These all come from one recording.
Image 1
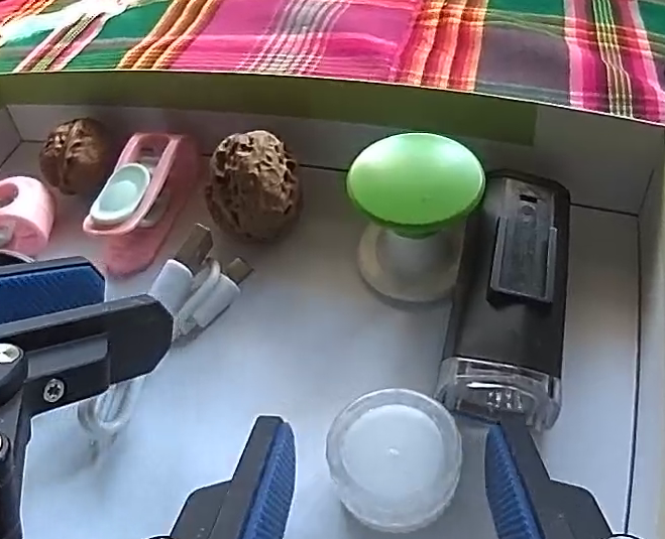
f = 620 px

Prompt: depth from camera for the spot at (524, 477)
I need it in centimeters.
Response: approx. 9.3 centimeters

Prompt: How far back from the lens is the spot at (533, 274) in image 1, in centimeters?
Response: approx. 13.4 centimeters

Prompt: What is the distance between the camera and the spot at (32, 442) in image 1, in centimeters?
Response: approx. 14.7 centimeters

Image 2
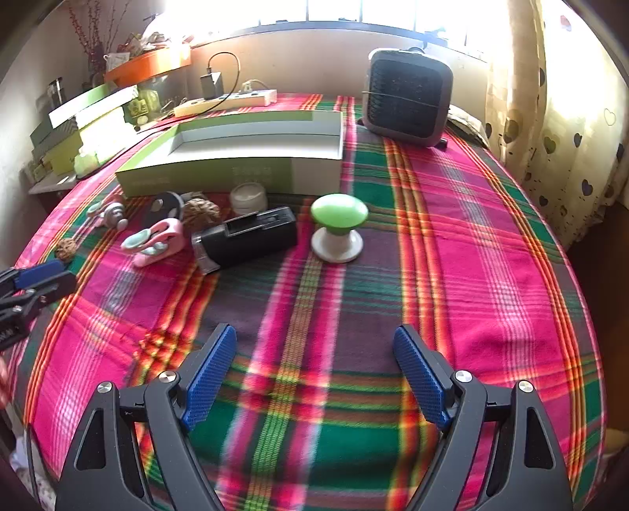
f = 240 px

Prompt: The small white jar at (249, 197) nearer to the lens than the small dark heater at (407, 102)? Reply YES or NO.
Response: YES

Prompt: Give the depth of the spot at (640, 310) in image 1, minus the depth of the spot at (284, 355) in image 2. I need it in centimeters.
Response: 3.5 centimeters

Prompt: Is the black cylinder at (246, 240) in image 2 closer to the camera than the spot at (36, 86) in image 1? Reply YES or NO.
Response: YES

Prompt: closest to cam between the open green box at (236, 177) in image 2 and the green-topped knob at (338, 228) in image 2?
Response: the green-topped knob

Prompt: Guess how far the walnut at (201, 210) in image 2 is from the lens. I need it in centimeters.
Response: approx. 14.4 centimeters

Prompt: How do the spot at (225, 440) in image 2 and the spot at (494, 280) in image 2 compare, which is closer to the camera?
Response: the spot at (225, 440) in image 2

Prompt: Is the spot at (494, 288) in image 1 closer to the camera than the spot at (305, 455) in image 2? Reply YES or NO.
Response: NO

